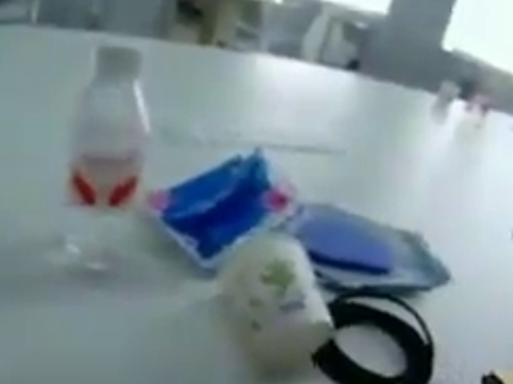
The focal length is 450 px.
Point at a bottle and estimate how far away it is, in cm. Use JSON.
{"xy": [111, 128], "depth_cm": 29.1}
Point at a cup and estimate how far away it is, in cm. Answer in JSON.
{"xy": [268, 281], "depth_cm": 30.9}
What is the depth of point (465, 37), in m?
2.561
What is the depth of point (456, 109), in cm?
143.9
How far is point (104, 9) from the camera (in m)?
1.325
